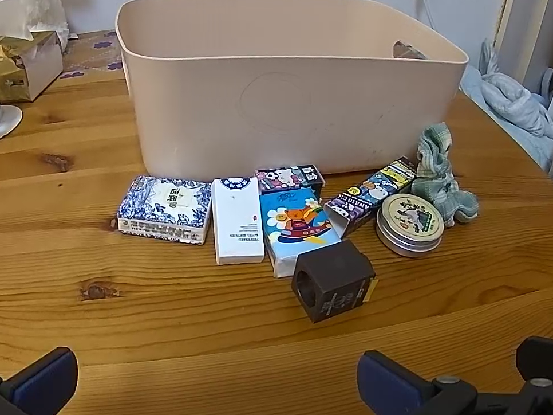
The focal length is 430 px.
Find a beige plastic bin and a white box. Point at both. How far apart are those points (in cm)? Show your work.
Beige plastic bin: at (293, 106), depth ≈ 29.2 cm
White box: at (237, 220), depth ≈ 28.5 cm
Offset across the image ≈ 9.3 cm
Depth offset = 29.2 − 28.5 = 0.7 cm
Distance = √(offset across the image² + depth offset²) = √(9.3² + 0.7²) = 9.3 cm
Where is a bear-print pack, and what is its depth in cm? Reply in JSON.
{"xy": [301, 229], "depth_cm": 28.2}
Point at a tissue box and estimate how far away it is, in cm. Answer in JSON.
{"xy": [27, 63], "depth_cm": 42.9}
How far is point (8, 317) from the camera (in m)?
0.253
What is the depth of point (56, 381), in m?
0.122
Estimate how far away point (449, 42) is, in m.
0.321
